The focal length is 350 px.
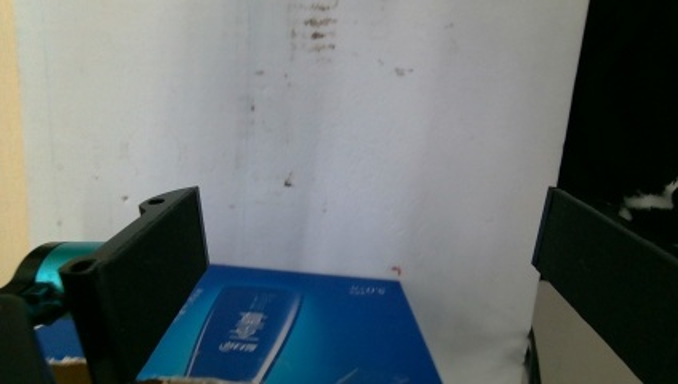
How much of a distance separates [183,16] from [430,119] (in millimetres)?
239

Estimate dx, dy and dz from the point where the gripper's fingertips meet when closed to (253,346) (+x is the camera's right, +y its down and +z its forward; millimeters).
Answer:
(-63, 90, 102)

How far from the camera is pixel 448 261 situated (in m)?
0.338

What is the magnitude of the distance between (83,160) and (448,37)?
352 mm

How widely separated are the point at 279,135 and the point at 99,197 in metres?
0.179

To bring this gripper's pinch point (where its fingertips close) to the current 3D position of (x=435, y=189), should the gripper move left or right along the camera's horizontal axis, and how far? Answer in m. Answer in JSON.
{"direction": "right", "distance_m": 0.082}

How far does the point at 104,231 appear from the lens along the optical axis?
0.327 m

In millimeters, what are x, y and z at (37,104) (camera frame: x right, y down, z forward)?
(-270, -78, 310)

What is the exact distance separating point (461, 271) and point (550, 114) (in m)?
0.170

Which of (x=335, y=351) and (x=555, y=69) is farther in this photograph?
(x=555, y=69)

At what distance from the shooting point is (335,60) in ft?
1.015

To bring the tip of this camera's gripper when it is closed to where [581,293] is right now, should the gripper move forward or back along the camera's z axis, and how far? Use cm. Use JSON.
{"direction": "back", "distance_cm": 2.9}

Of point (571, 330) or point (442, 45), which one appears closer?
point (442, 45)

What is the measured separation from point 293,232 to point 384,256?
0.091m

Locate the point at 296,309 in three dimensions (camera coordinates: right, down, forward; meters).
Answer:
(-0.031, 0.091, 0.265)

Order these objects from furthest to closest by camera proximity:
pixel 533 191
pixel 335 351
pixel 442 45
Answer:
pixel 533 191
pixel 442 45
pixel 335 351

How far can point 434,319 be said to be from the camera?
34.6cm

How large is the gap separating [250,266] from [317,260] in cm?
6.5

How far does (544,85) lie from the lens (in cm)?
31.8

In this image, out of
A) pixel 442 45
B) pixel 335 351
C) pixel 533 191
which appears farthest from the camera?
pixel 533 191

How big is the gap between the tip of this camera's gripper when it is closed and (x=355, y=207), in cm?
21.6

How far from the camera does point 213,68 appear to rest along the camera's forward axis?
308 millimetres

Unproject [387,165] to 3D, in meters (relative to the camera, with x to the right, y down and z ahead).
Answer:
(0.047, -0.024, 0.324)

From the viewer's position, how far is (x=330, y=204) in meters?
0.327

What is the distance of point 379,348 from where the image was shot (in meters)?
0.229

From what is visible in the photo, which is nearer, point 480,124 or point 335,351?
point 335,351

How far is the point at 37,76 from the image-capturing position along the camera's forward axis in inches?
12.06
